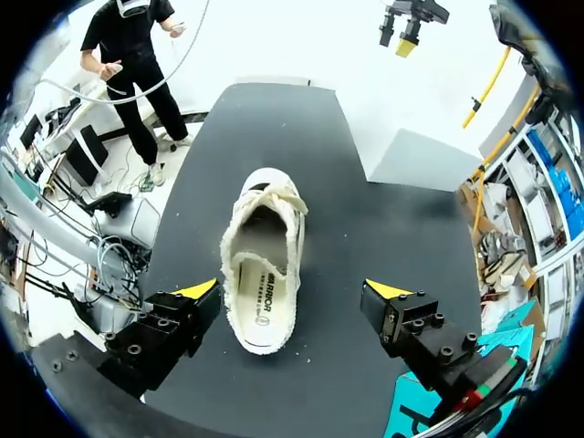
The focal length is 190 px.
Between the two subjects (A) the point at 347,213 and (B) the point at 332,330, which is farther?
(A) the point at 347,213

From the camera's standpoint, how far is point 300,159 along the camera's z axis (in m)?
0.370

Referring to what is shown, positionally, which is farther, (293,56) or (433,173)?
(293,56)

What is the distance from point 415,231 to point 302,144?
0.292 m

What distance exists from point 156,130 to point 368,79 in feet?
6.419

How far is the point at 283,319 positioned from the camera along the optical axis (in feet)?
0.662

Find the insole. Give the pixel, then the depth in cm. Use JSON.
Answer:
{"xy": [259, 296], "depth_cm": 22.2}

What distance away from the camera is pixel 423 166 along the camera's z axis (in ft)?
1.004

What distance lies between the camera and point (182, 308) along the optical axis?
0.069 m

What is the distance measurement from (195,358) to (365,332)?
0.814ft

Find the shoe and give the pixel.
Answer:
(263, 273)

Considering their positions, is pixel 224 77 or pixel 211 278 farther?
pixel 224 77

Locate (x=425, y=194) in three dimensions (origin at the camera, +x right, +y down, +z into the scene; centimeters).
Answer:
(30.2, -5.0, 36.4)

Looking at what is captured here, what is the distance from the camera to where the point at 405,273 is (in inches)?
10.95

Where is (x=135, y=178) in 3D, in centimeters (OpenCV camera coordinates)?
(-130.3, -31.5, 116.9)

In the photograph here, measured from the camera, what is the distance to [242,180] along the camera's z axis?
0.334m

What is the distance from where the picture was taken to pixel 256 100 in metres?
0.470

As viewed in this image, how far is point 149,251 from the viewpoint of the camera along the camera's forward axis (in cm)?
84.1

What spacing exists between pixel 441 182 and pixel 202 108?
1828 mm
